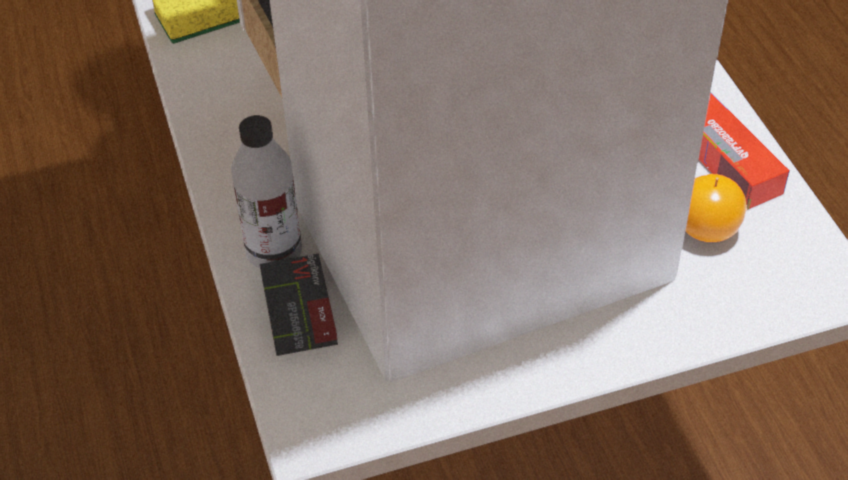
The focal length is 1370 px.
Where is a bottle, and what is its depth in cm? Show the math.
Pixel: (265, 194)
Opposite edges: (235, 194), (293, 185)
Apparent size = √((293 - 235)² + (194 - 185)²) = 59 px
True size ≈ 5.5 cm
Depth = focal length · true size / apparent size = 1370 · 5.5 / 59 = 127.7 cm
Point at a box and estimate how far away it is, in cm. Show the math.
Pixel: (298, 304)
Opposite edges: (268, 309), (328, 298)
Apparent size = √((328 - 268)² + (309 - 298)²) = 61 px
True size ≈ 5.7 cm
Depth = focal length · true size / apparent size = 1370 · 5.7 / 61 = 128.0 cm
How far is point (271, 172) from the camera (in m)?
1.255
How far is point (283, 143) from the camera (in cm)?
146.4
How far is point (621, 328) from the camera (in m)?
1.288
